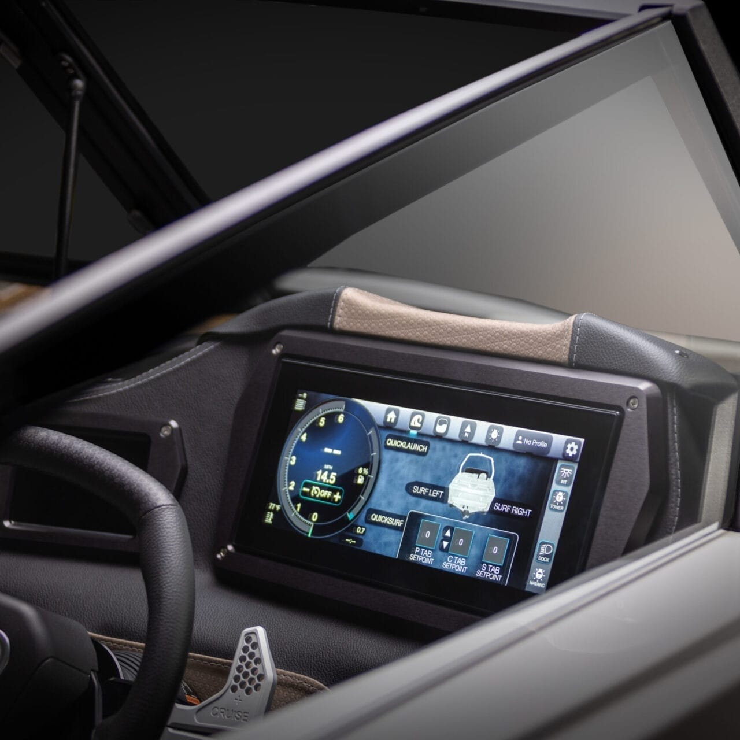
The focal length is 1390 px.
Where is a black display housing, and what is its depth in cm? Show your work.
Position in the image: (440, 404)
Endpoints: (245, 484), (603, 478)
Span in the image = √((603 − 245)² + (484 − 478)²) = 358 px
Physical span ≈ 31.7 cm
Depth = focal length × physical span / span in the image = 1390 × 31.7 / 358 = 123.1 cm
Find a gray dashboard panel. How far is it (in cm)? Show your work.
Position in the image: (448, 370)
Endpoints: (230, 459), (659, 433)
Span in the image = √((659 − 230)² + (459 − 433)²) = 430 px
Physical span ≈ 37.9 cm
Depth = focal length × physical span / span in the image = 1390 × 37.9 / 430 = 122.5 cm
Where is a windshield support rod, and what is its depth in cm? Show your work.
Position in the image: (69, 165)
Endpoints: (58, 278), (71, 58)
Span in the image = √((71 − 58)² + (278 − 58)²) = 220 px
Physical span ≈ 25.2 cm
Depth = focal length × physical span / span in the image = 1390 × 25.2 / 220 = 159.2 cm
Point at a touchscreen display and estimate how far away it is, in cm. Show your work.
Position in the image: (425, 486)
Endpoints: (280, 459), (565, 513)
Span in the image = √((565 − 280)² + (513 − 459)²) = 290 px
Physical span ≈ 25.5 cm
Depth = focal length × physical span / span in the image = 1390 × 25.5 / 290 = 122.2 cm
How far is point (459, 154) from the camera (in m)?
0.766
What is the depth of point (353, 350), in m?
1.306
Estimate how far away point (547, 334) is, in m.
1.216
